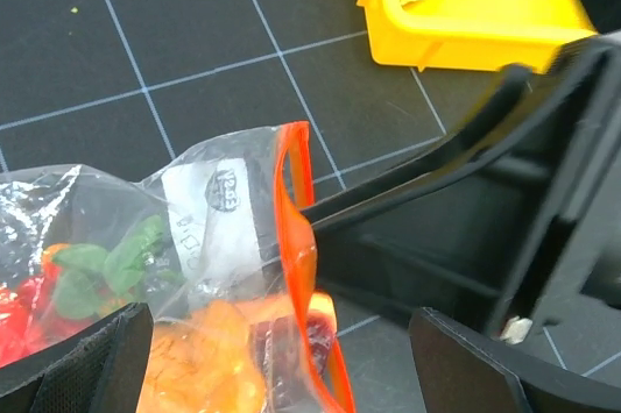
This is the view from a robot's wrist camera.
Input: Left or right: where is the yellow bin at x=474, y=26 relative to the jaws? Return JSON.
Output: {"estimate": "right"}
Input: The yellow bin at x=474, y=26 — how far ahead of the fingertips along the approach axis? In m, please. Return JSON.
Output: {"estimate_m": 0.257}
